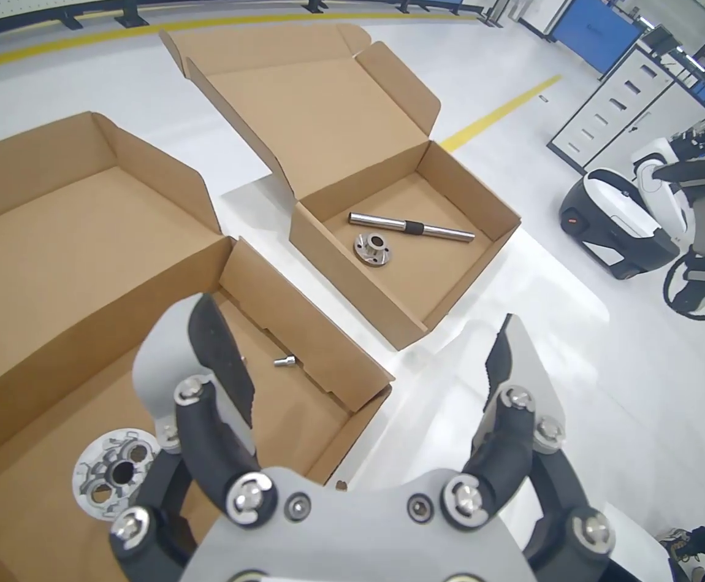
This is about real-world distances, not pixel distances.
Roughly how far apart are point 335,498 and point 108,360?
30.4cm

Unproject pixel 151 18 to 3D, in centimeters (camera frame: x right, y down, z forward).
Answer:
(-104.1, -141.8, 141.2)

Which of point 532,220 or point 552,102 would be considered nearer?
point 532,220

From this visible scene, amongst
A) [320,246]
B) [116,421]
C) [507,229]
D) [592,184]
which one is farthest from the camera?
[592,184]

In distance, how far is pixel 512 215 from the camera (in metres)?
0.485

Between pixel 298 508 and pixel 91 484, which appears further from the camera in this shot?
pixel 91 484

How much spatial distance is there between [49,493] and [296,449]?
20.4 centimetres

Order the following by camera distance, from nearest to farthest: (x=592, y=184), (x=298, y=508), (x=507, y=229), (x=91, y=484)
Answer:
1. (x=298, y=508)
2. (x=91, y=484)
3. (x=507, y=229)
4. (x=592, y=184)

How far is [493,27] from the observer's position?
3.459 metres

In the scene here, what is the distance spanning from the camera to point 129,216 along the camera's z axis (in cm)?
29.8

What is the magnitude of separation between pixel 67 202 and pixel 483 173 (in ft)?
6.245

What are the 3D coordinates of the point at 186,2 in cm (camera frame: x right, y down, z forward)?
(-94.8, -165.1, 156.4)

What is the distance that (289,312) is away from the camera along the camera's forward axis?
0.295m

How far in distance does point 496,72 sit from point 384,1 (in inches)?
46.78

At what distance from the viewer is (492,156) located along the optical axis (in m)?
1.867

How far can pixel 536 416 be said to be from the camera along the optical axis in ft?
0.263

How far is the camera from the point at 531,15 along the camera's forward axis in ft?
12.660

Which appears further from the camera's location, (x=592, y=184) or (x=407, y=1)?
(x=407, y=1)

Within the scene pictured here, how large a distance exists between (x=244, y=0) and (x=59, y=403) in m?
2.589

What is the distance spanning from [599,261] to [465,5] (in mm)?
3503

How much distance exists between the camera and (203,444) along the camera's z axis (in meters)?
0.070

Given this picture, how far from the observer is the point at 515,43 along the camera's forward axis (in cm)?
339.3

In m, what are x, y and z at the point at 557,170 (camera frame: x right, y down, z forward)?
(1.443, -0.847, 2.070)
